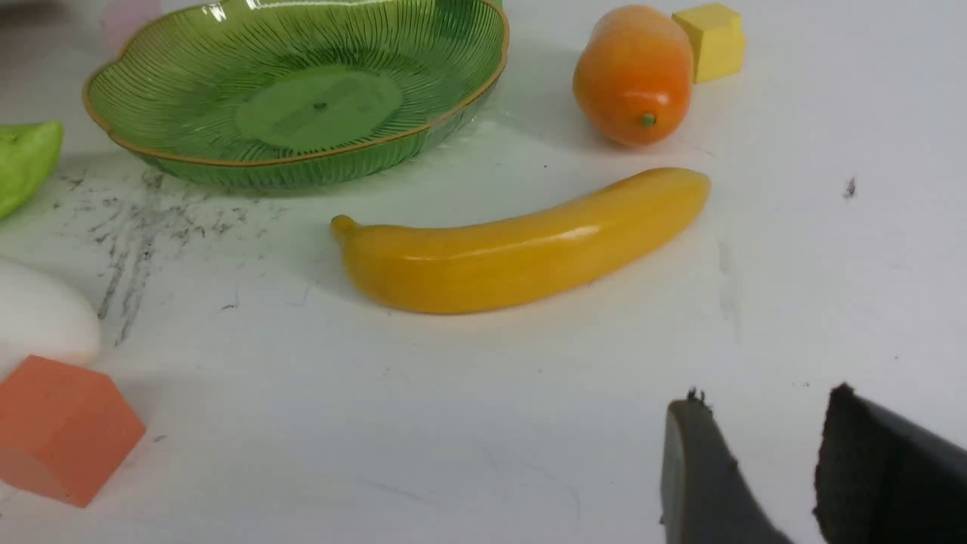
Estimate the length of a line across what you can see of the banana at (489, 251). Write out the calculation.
Real span ≈ 16.1 cm
Edge pixels: (346, 273), (692, 222)
Span in pixels = √((692 − 346)² + (273 − 222)²) = 350 px
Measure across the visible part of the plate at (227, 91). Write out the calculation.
Real span ≈ 23.0 cm
Edge pixels: (83, 95), (487, 95)
Span in pixels = 487 − 83 = 404 px
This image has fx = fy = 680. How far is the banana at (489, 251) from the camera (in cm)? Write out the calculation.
Distance = focal length × real span ÷ span in pixels = 680 × 16.1 ÷ 350 = 31.3 cm
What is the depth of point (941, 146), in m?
0.375
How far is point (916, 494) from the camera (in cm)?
9.0
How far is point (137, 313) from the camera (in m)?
0.316
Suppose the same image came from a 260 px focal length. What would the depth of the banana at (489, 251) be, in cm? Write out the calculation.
Distance = focal length × real span ÷ span in pixels = 260 × 16.1 ÷ 350 = 12.0 cm
